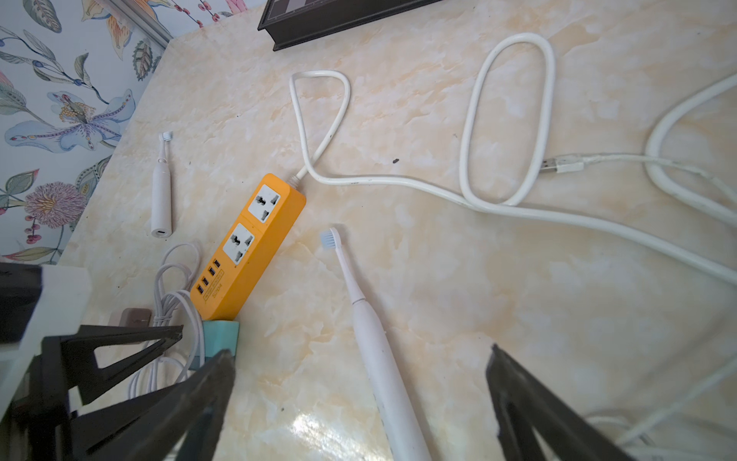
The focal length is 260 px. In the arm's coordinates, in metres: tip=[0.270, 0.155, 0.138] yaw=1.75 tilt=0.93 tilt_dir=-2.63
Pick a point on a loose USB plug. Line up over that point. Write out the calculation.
Loose USB plug: at (558, 163)
Spot straight below the gripper: (425, 352)
Offset right in the image ≈ 0.116 m
Offset up in the image ≈ 0.127 m
Image right, in the arm's axes = (cos(yaw), sin(yaw)) = (cos(1.75), sin(1.75)) = (-0.178, 0.984)
Image up, in the arm's axes = (-sin(yaw), cos(yaw)) = (-0.984, -0.178)
Move = offset right * image right + offset up * image up = 0.116 * (-0.178, 0.984) + 0.127 * (-0.984, -0.178) = (-0.146, 0.092) m
New position = tip + move = (0.270, 0.155) + (-0.146, 0.092) = (0.124, 0.247) m
Length of the move = sqrt((-0.146)^2 + 0.092^2) = 0.173 m
Lined up to begin with (within 0.02 m)? 0.173 >= 0.02, so no
